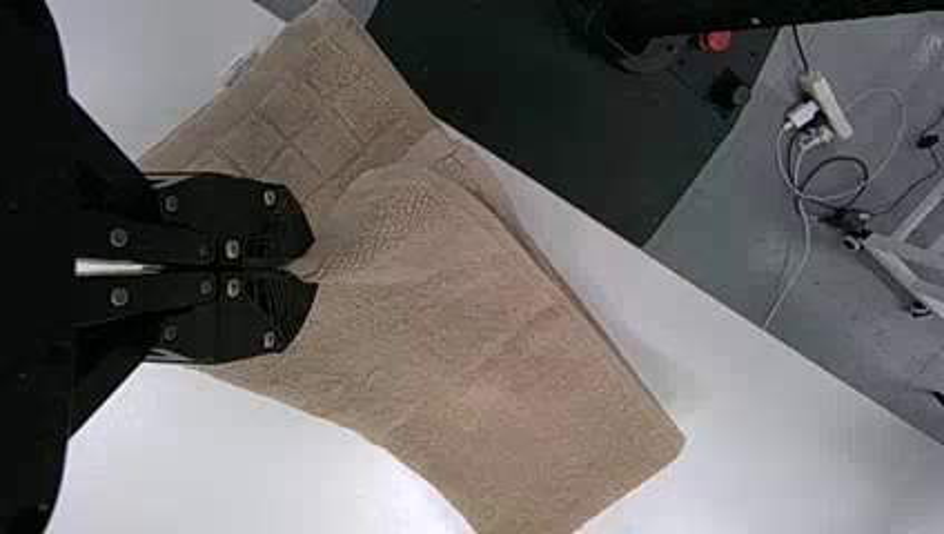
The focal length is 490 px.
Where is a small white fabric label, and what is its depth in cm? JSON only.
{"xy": [237, 67], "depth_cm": 25.4}
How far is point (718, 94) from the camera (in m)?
0.801
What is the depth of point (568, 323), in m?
0.324
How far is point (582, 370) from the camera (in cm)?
34.0
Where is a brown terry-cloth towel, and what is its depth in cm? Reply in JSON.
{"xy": [490, 357], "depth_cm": 32.4}
